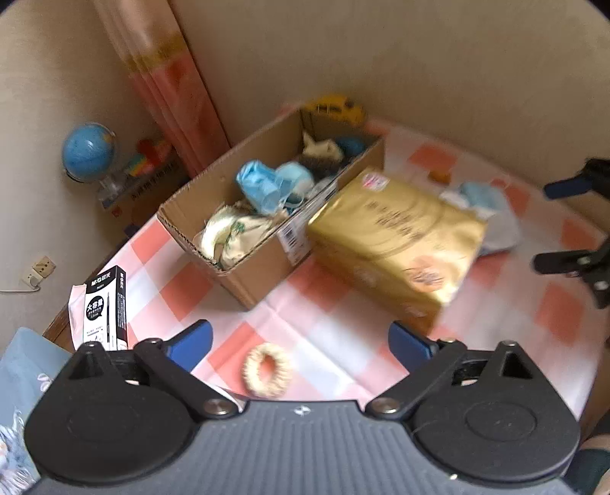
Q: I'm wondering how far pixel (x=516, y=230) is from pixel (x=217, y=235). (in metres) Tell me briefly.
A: Looks like 0.323 meters.
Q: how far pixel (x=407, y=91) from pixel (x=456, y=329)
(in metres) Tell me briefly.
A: 0.333 meters
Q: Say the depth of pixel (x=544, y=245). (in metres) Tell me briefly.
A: Maybe 0.232 meters.
